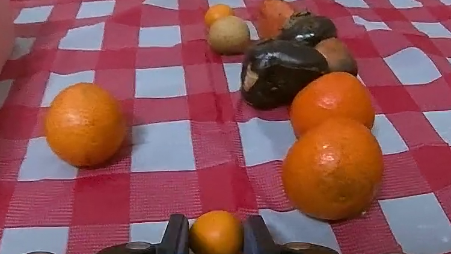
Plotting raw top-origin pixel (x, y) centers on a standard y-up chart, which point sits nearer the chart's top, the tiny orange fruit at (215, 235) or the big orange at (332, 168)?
the tiny orange fruit
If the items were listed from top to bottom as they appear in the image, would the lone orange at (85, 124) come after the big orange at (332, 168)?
no
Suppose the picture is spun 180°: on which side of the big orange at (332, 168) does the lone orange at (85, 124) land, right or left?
right
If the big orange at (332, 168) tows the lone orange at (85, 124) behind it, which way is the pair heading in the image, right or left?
right
